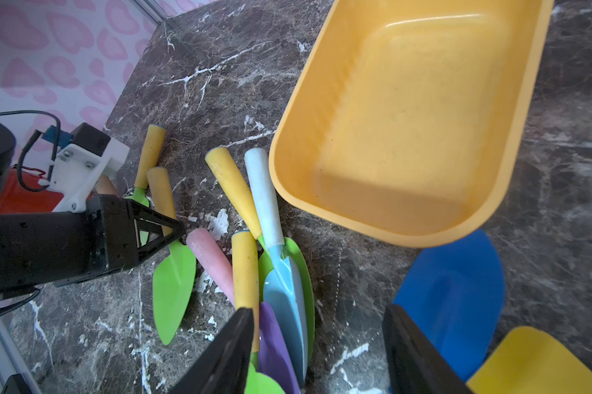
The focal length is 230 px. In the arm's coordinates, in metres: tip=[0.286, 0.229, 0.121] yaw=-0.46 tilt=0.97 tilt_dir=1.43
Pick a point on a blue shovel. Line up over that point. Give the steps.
Blue shovel: pixel (451, 292)
Where the gripper would land: (371, 314)
Error right in the picture ≈ 0.060 m
Error up in the picture ≈ 0.014 m
Picture right, in the arm's axes = (cos(yaw), sin(yaw)) = (cos(-0.46), sin(-0.46)) = (0.896, -0.444)
Picture up, in the arm's axes = (-sin(yaw), cos(yaw)) = (0.444, 0.896)
Move = error right × picture right + error up × picture up = 0.060 × (0.896, -0.444) + 0.014 × (0.444, 0.896) = (0.060, -0.014) m
New position = tip + move = (0.286, 0.229) + (0.060, -0.014) = (0.346, 0.215) m
Distance to move = √(0.060² + (-0.014)²) = 0.062 m
Lined up to begin with (within 0.02 m)? 0.062 ≥ 0.02, so no
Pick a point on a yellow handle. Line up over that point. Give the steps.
Yellow handle: pixel (154, 141)
Where the gripper would land: (371, 314)
Error right in the picture ≈ -0.322 m
Error up in the picture ≈ 0.231 m
Picture right, in the arm's axes = (cos(yaw), sin(yaw)) = (cos(-0.46), sin(-0.46)) = (0.896, -0.444)
Picture up, in the arm's axes = (-sin(yaw), cos(yaw)) = (0.444, 0.896)
Move = error right × picture right + error up × picture up = -0.322 × (0.896, -0.444) + 0.231 × (0.444, 0.896) = (-0.186, 0.350) m
New position = tip + move = (0.286, 0.229) + (-0.186, 0.350) = (0.100, 0.579) m
Distance to move = √((-0.186)² + 0.350²) = 0.396 m
Lined up to begin with (within 0.02 m)? 0.396 ≥ 0.02, so no
